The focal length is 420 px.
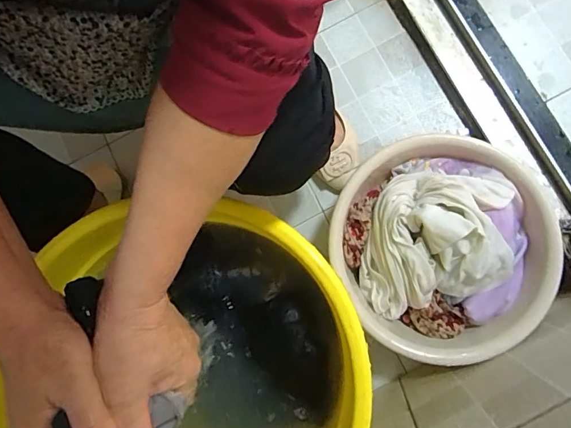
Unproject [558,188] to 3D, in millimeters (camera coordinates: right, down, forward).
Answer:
(437, -40, 634)

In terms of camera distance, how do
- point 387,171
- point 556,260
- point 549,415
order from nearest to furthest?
point 549,415 < point 556,260 < point 387,171

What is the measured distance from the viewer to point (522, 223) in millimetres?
602

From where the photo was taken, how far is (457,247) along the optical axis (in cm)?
57.2

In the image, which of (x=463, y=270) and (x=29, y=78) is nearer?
(x=29, y=78)

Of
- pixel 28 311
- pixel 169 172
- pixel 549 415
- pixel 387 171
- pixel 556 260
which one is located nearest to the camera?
pixel 169 172

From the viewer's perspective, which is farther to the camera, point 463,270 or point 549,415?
point 463,270

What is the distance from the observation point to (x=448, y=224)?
54.3 cm

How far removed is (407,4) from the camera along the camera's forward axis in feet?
2.336

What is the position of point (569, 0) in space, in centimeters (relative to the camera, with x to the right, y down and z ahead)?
(50.2, -37.8, 67.1)

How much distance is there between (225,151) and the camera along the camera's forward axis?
27.1 centimetres

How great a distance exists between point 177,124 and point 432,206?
0.400 meters

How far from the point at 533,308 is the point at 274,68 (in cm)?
53.5

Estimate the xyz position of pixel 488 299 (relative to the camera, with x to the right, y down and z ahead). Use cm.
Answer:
(29.8, 12.4, 60.2)

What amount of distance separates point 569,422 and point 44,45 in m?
0.561

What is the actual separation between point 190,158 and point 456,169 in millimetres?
469

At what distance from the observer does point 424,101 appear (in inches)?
28.36

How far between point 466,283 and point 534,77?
0.392 meters

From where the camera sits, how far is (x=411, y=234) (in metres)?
0.590

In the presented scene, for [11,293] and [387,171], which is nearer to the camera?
[11,293]

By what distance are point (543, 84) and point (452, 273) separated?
38.0 cm

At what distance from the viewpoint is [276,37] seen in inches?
8.91

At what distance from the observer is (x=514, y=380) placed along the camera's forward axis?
476 millimetres
